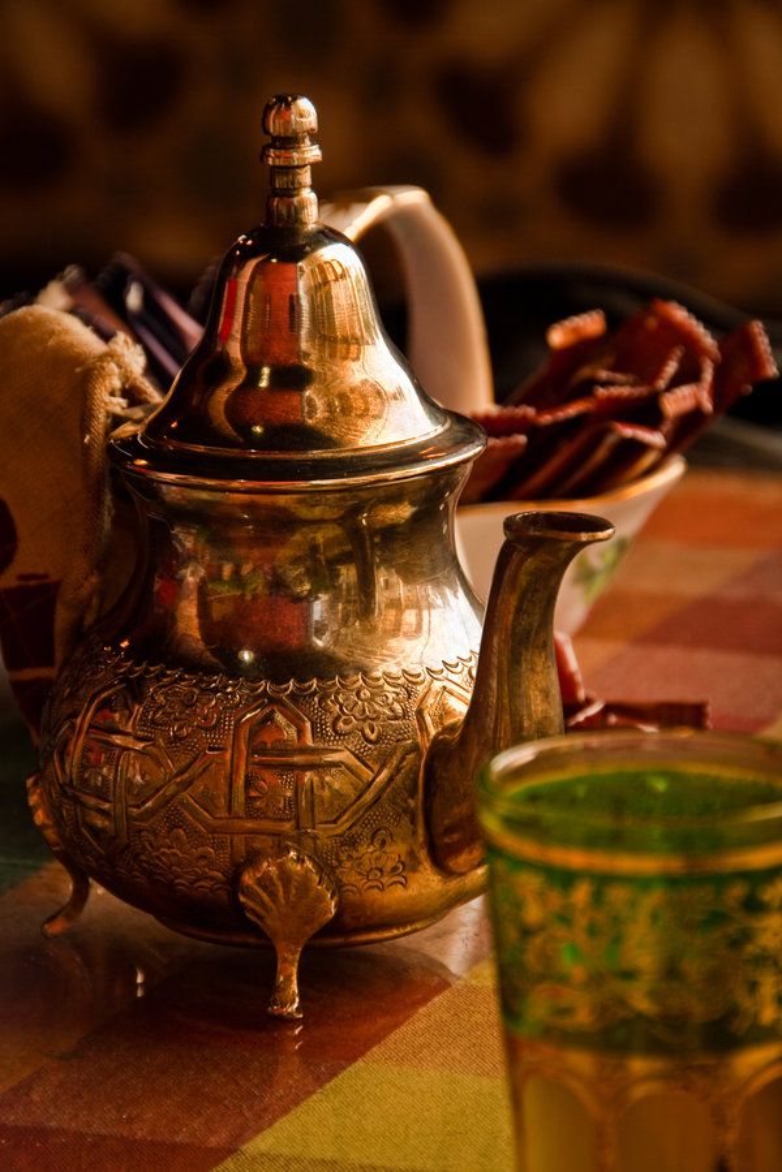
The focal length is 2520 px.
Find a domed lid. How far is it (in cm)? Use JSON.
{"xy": [293, 357], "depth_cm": 55.5}
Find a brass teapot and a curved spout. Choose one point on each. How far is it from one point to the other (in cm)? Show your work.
Brass teapot: at (297, 624), depth: about 55.9 cm
Curved spout: at (507, 673), depth: about 54.7 cm
Difference across the image: about 4.7 cm
Depth difference = 55.9 - 54.7 = 1.2 cm
Straight-line distance = sqrt(difference across the image^2 + depth difference^2) = sqrt(4.7^2 + 1.2^2) = 4.9 cm
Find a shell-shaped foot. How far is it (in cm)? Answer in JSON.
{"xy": [287, 914], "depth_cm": 55.0}
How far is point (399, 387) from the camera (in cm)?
56.7
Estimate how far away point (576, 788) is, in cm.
42.7
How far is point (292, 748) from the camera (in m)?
0.55
